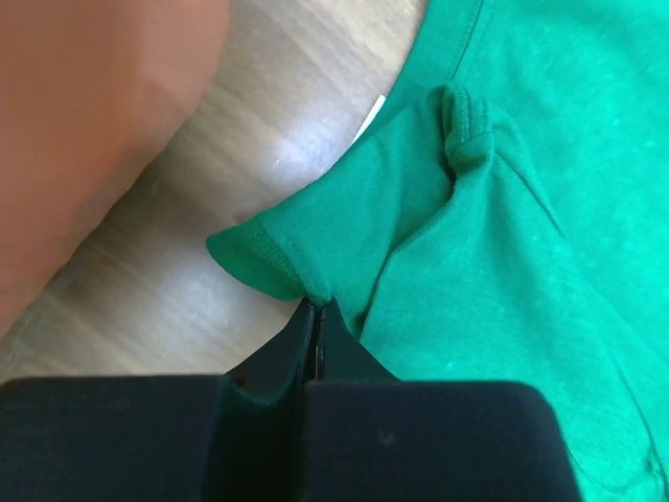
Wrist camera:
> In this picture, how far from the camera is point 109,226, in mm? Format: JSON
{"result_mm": 164}
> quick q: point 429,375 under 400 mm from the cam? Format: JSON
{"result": true}
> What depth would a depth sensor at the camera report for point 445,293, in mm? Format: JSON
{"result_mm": 169}
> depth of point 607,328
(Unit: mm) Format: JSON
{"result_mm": 186}
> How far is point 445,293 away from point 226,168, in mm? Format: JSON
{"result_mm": 103}
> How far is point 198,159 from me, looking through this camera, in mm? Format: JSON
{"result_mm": 164}
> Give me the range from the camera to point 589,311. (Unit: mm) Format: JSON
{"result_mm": 180}
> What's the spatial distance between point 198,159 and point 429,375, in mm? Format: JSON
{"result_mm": 131}
